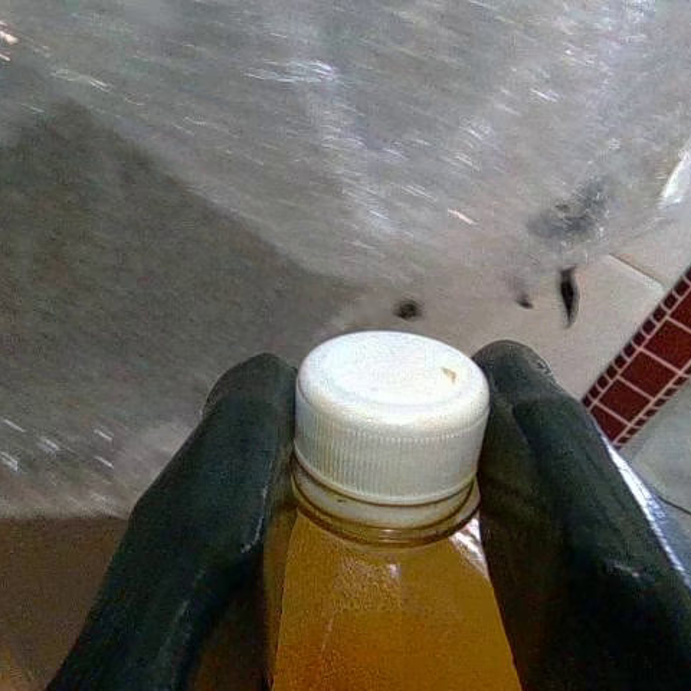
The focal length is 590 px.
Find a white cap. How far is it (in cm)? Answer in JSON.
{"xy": [392, 411], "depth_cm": 7.3}
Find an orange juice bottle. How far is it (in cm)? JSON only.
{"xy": [382, 601], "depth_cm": 8.1}
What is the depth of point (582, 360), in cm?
72.5
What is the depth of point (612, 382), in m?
0.704
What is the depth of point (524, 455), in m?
0.068
